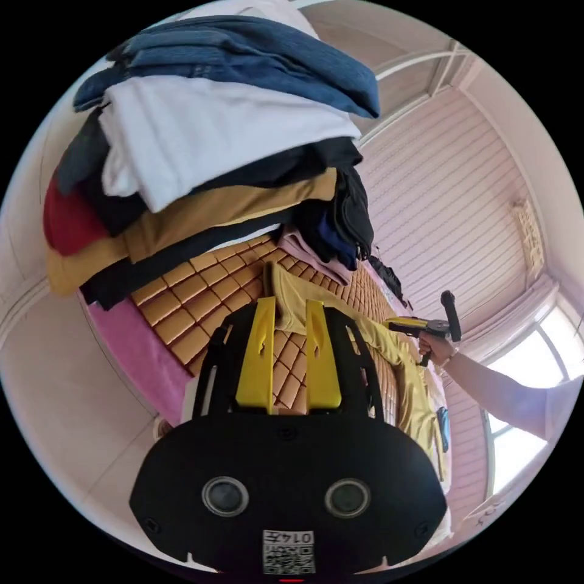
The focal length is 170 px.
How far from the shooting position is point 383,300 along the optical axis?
100.0 centimetres

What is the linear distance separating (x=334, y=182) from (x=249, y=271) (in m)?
0.220

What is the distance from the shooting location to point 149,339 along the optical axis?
0.148 m

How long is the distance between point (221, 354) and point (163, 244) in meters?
0.114

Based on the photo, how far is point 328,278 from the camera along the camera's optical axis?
1.791ft

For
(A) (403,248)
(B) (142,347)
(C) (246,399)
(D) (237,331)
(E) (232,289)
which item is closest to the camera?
(C) (246,399)

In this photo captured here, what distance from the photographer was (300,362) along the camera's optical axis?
280 millimetres

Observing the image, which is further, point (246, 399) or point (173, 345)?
point (173, 345)

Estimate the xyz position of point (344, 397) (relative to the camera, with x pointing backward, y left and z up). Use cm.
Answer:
(-6.2, -2.1, -4.1)

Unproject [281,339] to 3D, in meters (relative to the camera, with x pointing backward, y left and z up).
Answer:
(-0.281, 0.020, -0.068)

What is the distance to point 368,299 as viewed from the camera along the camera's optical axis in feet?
2.539

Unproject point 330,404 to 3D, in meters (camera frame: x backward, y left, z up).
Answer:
(-0.060, -0.014, -0.042)

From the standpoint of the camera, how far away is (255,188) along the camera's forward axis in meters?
0.155

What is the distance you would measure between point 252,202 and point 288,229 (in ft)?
0.744

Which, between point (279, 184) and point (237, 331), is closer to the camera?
point (237, 331)

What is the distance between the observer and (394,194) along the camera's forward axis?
1.677 meters

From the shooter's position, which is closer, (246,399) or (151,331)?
(246,399)

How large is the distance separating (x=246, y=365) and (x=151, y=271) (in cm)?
15.0

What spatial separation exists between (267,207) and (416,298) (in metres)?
2.765

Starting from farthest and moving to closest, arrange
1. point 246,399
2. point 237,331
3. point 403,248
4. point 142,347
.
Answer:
1. point 403,248
2. point 142,347
3. point 237,331
4. point 246,399

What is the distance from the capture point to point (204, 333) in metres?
0.196

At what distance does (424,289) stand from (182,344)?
9.244 feet

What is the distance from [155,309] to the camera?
164 mm
